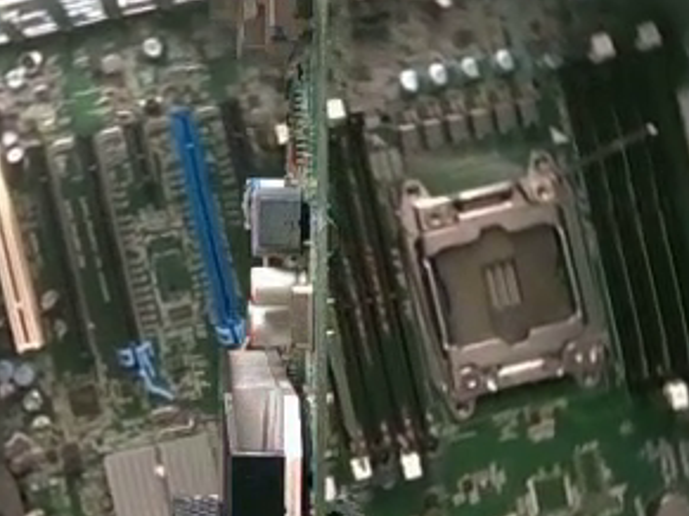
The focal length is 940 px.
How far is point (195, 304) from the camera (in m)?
0.391
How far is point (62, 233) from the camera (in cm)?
38.2
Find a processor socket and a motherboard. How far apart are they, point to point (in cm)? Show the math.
Processor socket: pixel (507, 299), depth ~ 39.3 cm
Motherboard: pixel (541, 431), depth ~ 39.5 cm
Gap in the image plane ~ 5.9 cm
Depth gap = 39.5 - 39.3 = 0.2 cm
Total distance = sqrt(gap in the image plane**2 + depth gap**2) = sqrt(5.9**2 + 0.2**2) = 5.9 cm
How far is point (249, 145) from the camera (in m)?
0.389
